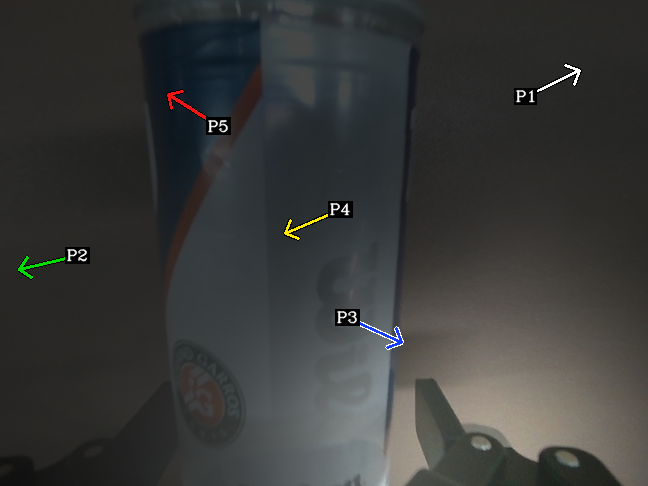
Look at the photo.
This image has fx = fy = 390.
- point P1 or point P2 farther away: point P2
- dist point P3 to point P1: 125 mm
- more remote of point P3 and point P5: point P3
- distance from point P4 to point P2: 140 mm
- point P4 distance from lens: 92 mm
